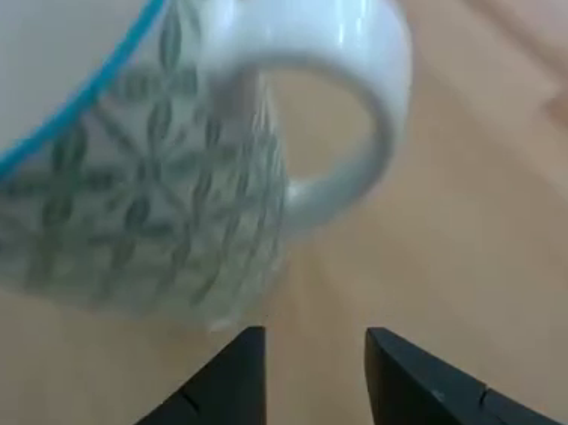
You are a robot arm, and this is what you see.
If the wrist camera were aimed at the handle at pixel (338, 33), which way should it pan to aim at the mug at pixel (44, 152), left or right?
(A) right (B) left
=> B
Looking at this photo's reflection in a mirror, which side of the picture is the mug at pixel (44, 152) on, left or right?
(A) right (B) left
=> A
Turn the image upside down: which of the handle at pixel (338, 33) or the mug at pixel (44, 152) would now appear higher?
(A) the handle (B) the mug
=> B
